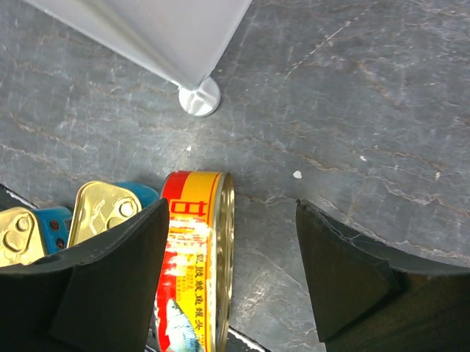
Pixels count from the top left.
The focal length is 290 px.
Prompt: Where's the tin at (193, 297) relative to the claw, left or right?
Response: left

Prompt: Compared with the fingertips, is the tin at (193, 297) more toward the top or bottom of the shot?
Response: bottom

